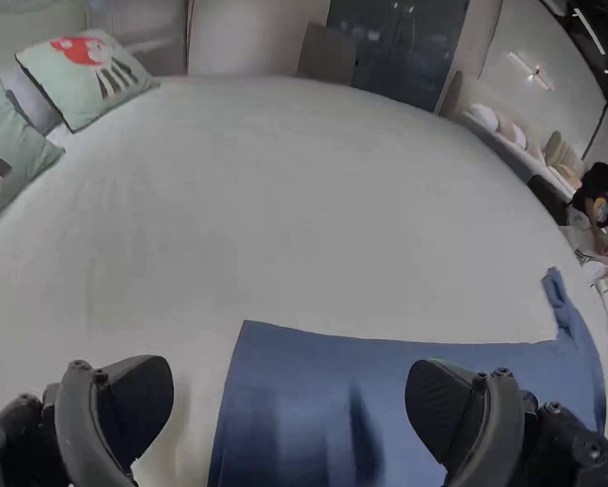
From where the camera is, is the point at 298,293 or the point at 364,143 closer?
the point at 298,293

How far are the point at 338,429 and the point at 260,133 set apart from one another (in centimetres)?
42.0

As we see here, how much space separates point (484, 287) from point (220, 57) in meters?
2.65

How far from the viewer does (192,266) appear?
18.5 centimetres

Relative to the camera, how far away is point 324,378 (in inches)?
5.62

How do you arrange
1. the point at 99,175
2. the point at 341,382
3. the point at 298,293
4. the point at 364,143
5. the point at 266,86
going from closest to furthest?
the point at 341,382 < the point at 298,293 < the point at 99,175 < the point at 364,143 < the point at 266,86

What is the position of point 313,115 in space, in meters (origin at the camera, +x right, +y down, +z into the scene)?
(0.025, -0.294, 0.489)

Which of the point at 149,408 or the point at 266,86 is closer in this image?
the point at 149,408

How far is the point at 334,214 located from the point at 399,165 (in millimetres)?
219

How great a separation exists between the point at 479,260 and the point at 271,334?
283mm

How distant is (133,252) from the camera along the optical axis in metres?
0.18

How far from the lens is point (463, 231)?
29.6 cm

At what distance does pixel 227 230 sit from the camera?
219 millimetres

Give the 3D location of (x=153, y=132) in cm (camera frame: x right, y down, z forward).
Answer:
(-27.9, -21.4, 35.0)

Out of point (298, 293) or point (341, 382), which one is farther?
point (298, 293)

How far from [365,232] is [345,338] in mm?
124

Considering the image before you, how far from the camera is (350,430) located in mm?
120

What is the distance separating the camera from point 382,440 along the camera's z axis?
116mm

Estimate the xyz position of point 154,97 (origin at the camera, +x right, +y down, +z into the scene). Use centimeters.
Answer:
(-43.7, -44.4, 51.5)

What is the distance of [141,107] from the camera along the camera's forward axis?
1.482ft

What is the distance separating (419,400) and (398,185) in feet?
1.05

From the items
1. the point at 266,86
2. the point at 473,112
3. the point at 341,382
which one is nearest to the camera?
the point at 341,382

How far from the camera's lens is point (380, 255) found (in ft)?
0.76
